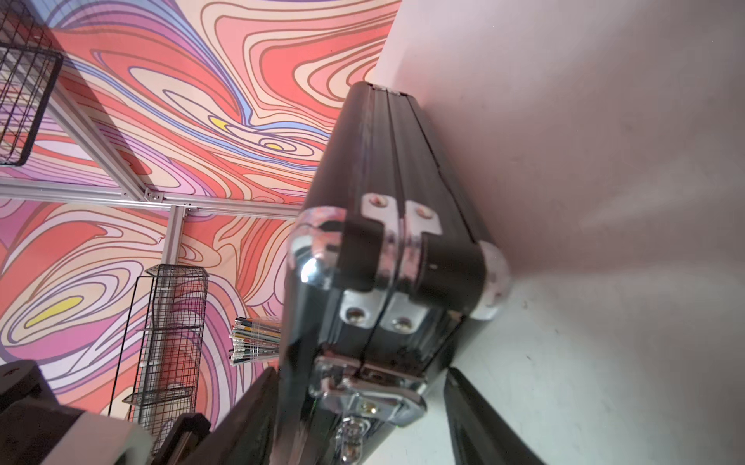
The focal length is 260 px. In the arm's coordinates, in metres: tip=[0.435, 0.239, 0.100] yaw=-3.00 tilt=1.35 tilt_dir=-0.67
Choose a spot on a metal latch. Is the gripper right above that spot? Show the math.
Metal latch: at (362, 391)
Where the gripper would land: (363, 381)
Error right in the picture ≈ 0.009 m
Error up in the picture ≈ -0.002 m
Picture right, in the arm's axes = (cos(yaw), sin(yaw)) = (cos(-3.00), sin(-3.00)) = (-0.990, -0.141)
Picture up, in the arm's axes = (-sin(yaw), cos(yaw)) = (0.141, -0.990)
Move = error right · picture right + error up · picture up = 0.009 · (-0.990, -0.141) + (-0.002) · (0.141, -0.990) = (-0.009, 0.001) m
New position = tip + move = (0.435, 0.239) + (-0.009, 0.001) = (0.426, 0.240) m
Length of the move = √((-0.009)² + 0.001²) = 0.009 m
Lined up (within 0.02 m)? 0.009 < 0.02, so yes
